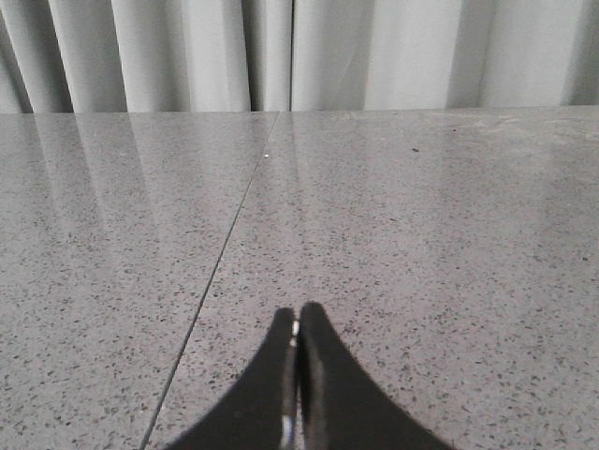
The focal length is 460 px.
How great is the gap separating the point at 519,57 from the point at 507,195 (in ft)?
1.229

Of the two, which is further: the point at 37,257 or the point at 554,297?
the point at 37,257

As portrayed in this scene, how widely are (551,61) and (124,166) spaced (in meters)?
0.583

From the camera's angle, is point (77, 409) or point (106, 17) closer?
point (77, 409)

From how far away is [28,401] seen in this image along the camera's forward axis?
204mm

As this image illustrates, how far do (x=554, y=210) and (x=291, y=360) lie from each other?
1.118ft

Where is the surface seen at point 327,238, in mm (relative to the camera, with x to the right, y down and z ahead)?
(22, 18, 329)

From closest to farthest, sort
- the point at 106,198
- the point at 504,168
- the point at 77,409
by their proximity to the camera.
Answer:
1. the point at 77,409
2. the point at 106,198
3. the point at 504,168

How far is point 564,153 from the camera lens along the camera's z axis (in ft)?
1.573

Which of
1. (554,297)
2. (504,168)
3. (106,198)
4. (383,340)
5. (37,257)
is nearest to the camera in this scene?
(383,340)

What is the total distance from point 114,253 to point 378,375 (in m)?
0.200

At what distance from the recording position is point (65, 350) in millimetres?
233

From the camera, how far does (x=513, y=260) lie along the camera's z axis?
0.297 metres

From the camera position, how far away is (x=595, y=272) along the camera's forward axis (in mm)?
282

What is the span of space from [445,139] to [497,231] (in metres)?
0.226

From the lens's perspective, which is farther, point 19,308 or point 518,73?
point 518,73

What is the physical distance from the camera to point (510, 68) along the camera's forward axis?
0.676 m

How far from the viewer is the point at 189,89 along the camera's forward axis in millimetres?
692

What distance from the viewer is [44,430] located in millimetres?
190

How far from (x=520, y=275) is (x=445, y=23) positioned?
0.456 meters

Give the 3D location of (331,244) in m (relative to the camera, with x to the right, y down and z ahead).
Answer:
(0.024, 0.021, 0.322)

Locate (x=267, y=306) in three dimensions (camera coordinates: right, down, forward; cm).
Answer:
(-1.7, 5.2, 26.0)

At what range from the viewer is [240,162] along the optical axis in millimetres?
479
